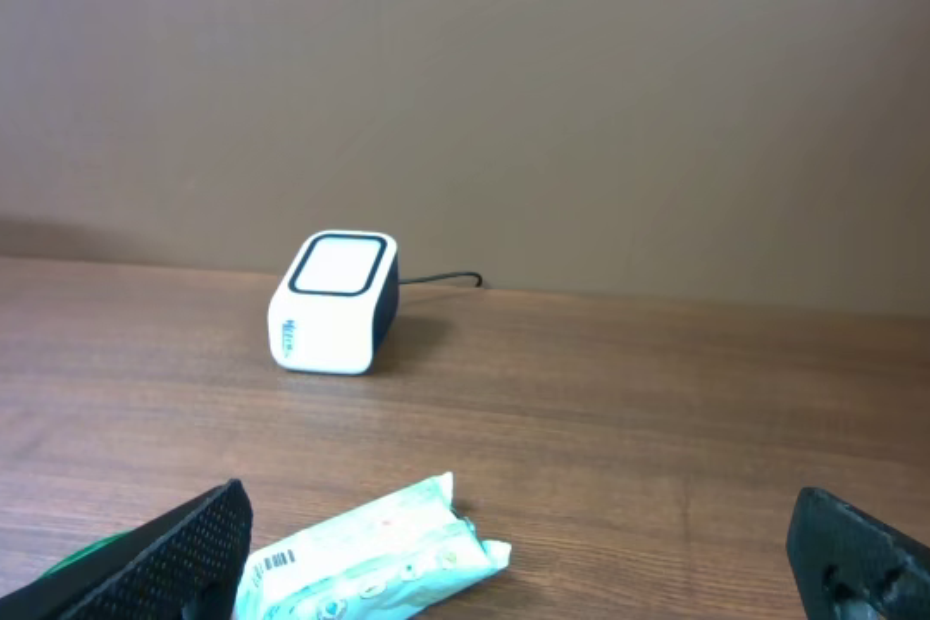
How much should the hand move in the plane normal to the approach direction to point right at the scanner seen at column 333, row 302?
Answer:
Left: 15.4 centimetres / down: 11.2 centimetres.
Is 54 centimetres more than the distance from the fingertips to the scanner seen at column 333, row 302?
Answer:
Yes.
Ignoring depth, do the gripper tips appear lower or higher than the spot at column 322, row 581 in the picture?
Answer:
Higher.
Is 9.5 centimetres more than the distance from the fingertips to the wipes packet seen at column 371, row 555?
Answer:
No.
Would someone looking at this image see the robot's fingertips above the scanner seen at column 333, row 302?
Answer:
No.
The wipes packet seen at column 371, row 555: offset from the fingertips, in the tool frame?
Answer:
Left: 7.2 centimetres / down: 14.6 centimetres / forward: 12.0 centimetres.
